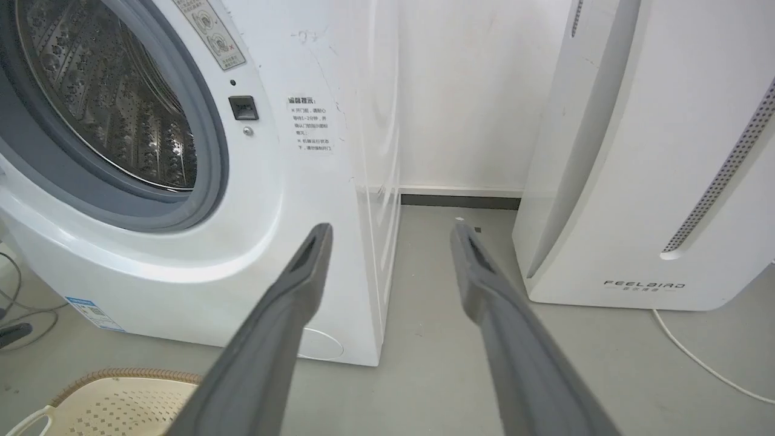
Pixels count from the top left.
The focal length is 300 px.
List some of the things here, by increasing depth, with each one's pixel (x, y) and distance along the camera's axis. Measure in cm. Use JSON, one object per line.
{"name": "white air purifier", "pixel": [651, 182], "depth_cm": 40.6}
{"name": "beige plastic basket", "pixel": [124, 401], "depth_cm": 44.6}
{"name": "white washing machine", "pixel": [163, 162], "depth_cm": 60.7}

